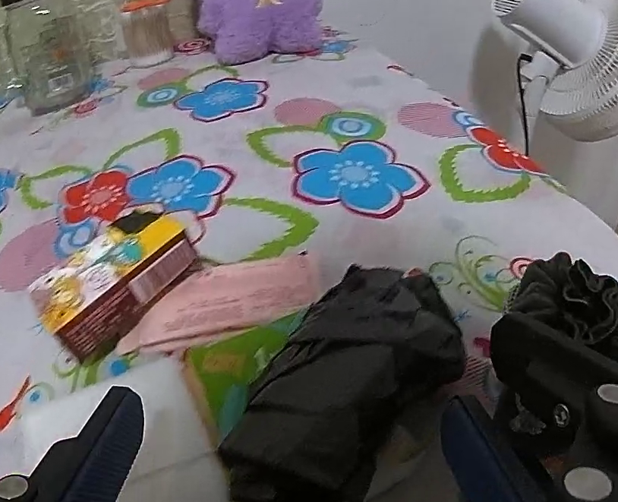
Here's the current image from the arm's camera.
- What's the depth of the spot at pixel (412, 80) in this frame? I need it in centimeters. Roughly is fine. Write numbers in words.
- forty centimetres
- The spot at pixel (452, 66) is how far from the camera? I need it in centimeters. Roughly is fine. Write numbers in words.
- seventy-two centimetres
- I'd like the distance from the camera to the spot at pixel (480, 72). I need it in centimeters. Roughly is fine. Write numbers in words.
- seventy-four centimetres
